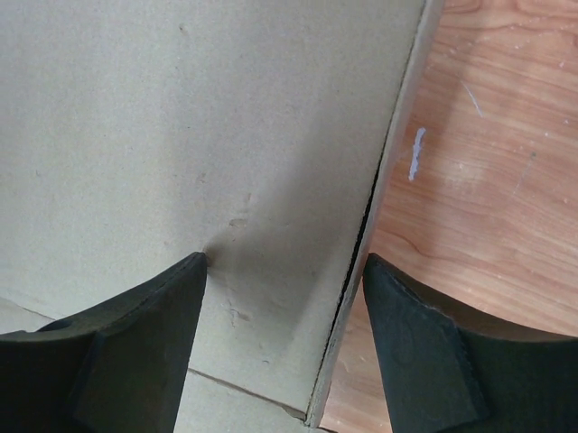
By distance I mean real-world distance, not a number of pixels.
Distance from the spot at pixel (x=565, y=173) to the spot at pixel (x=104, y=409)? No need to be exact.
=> 0.20 m
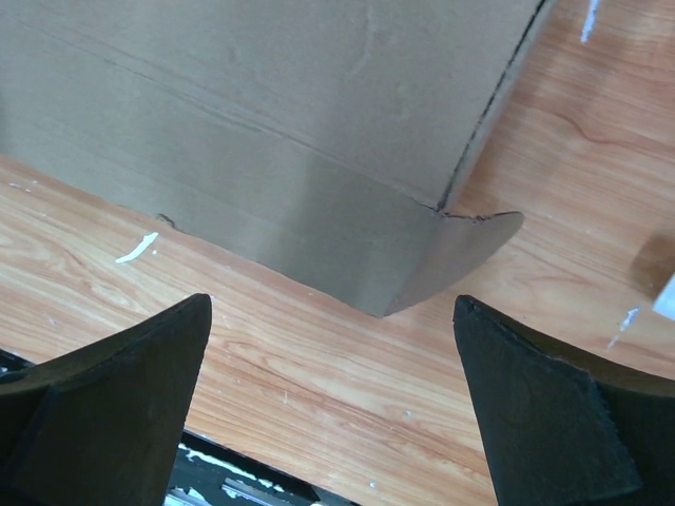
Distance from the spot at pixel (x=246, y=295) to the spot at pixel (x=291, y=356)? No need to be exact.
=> 0.04 m
